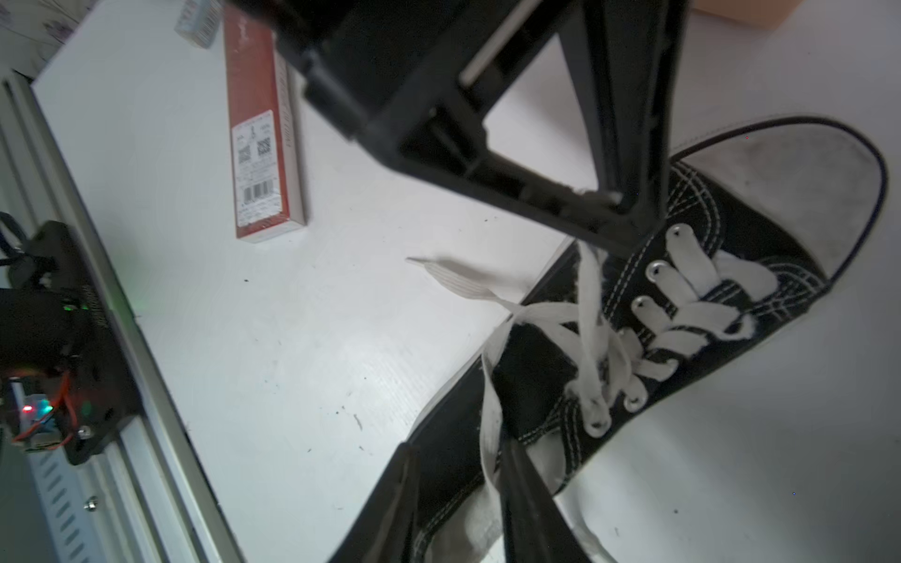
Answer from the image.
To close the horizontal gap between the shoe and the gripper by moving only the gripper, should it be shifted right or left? right
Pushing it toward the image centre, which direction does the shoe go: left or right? left
